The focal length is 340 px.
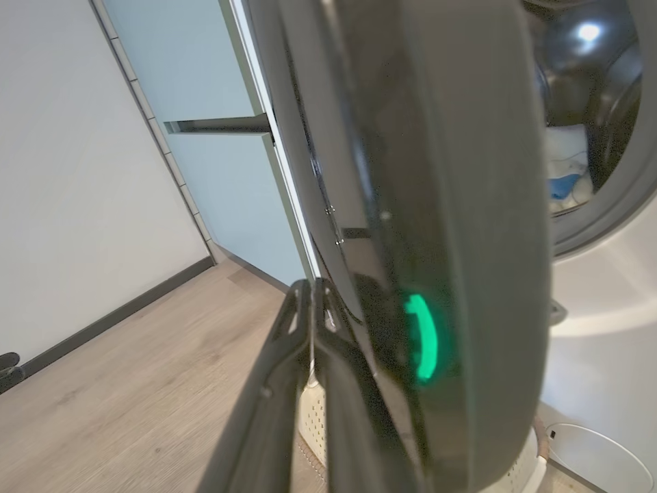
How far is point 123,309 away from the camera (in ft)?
3.34

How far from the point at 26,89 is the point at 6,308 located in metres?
0.57

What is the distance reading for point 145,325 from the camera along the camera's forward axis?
3.328ft

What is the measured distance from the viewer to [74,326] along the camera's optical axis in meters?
0.95

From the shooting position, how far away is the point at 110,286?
0.97m

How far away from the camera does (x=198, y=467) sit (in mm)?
605

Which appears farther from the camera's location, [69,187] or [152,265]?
[152,265]

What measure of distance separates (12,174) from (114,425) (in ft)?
2.13

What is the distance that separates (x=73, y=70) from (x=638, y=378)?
45.16 inches

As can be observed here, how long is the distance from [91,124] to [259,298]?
0.65 meters

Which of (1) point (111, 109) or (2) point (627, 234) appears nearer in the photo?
(2) point (627, 234)

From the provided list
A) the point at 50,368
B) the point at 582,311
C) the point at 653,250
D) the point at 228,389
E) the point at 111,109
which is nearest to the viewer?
the point at 653,250

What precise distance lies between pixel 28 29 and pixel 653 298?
115.5cm

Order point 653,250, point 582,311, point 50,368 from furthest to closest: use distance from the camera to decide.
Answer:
point 50,368
point 582,311
point 653,250

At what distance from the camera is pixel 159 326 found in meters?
1.00

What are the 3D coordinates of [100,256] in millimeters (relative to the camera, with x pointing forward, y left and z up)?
(930, 664, -30)

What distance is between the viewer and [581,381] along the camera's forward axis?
1.152 ft

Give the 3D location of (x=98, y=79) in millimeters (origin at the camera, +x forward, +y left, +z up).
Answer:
(789, 578, 419)

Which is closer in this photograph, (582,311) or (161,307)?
(582,311)

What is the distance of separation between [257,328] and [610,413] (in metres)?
0.73

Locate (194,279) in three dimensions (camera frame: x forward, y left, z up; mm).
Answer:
(1189, 488, -122)

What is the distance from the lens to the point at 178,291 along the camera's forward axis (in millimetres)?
1148

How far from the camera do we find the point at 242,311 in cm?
96.2
